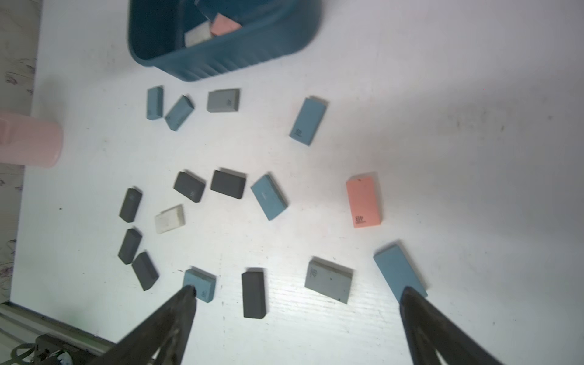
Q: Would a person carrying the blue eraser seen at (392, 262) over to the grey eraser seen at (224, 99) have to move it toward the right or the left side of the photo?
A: left
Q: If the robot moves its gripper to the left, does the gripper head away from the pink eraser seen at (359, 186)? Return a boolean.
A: true
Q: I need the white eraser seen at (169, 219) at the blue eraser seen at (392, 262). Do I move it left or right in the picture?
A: right
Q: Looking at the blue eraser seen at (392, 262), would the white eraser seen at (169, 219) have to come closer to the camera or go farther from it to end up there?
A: closer
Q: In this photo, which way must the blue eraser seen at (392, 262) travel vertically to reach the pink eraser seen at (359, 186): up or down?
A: up
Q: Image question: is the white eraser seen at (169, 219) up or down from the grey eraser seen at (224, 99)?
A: down
